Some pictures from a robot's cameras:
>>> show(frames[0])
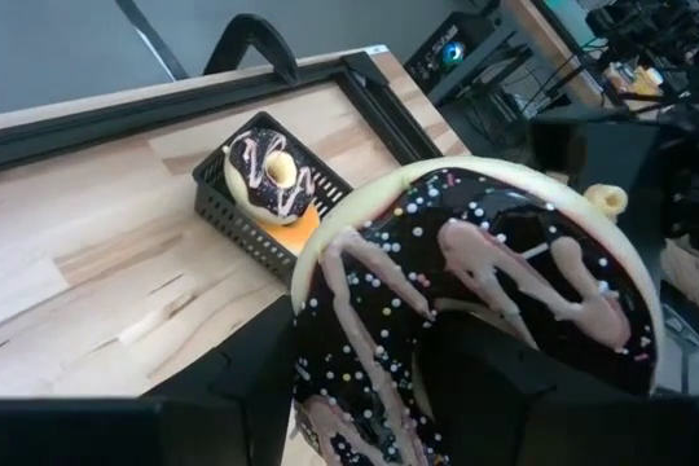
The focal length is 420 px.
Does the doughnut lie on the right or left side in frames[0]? Right.
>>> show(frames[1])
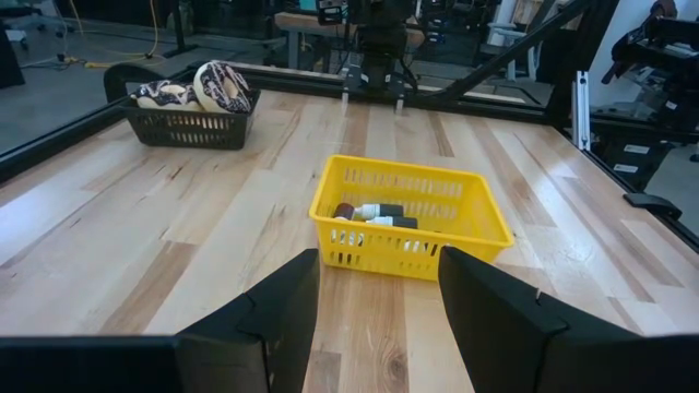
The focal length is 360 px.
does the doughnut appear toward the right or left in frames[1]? Left.
